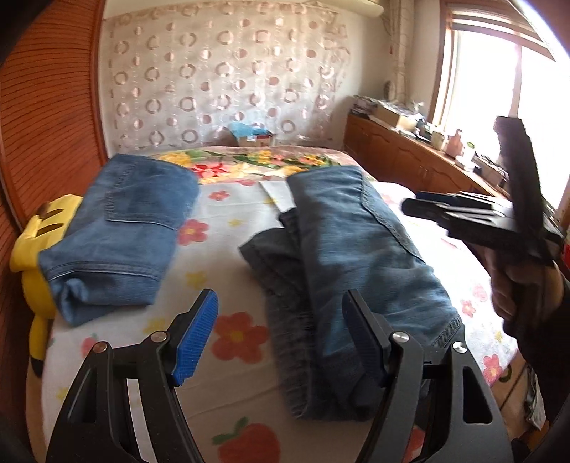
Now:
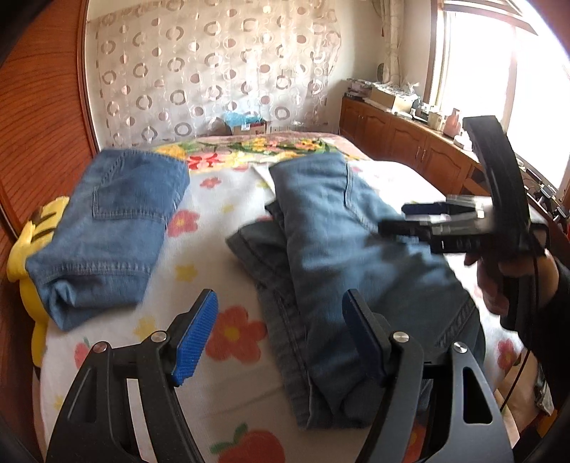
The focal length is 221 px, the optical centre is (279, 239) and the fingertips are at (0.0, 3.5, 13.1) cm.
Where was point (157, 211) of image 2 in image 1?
[169, 219]
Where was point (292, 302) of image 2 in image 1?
[296, 307]
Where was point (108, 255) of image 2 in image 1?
[123, 257]
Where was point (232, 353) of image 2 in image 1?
[237, 354]
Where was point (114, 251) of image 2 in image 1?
[128, 254]
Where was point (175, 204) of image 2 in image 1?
[185, 214]
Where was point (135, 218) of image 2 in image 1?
[148, 224]
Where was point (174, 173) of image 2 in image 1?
[186, 184]
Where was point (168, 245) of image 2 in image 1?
[179, 253]
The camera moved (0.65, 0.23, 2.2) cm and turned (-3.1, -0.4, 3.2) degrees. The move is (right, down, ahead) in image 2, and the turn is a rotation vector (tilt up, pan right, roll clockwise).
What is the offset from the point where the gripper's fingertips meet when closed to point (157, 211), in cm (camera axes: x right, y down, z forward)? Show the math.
Same point in image 1: (169, 219)
Lens distortion: too large to triangulate
Depth by eye ≈ 23.0 cm
Right of the camera ≈ -14.4 cm
Down from the camera ≈ -3.4 cm
From the fingertips = (right, down, depth) - fingertips = (-14.4, -3.4, 23.0) - (0.0, 3.5, 13.1) = (-14.4, -6.9, 9.9) cm
Would the fingertips close on that exact spot? no
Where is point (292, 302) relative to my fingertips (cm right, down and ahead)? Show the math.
Same point in image 1: (296, 307)
Lens distortion: small
Corrected for the turn = (296, 307) rotated by (3.1, 0.4, -3.2) degrees = (301, 293)
Disparity in x = 301 - 292 = 9 px, too small to triangulate
Depth by eye ≈ 17.7 cm
Right of the camera ≈ 1.1 cm
Down from the camera ≈ 5.2 cm
From the fingertips = (right, down, depth) - fingertips = (1.1, 5.2, 17.7) - (0.0, 3.5, 13.1) = (1.1, 1.7, 4.6) cm
Would the fingertips close on that exact spot? no
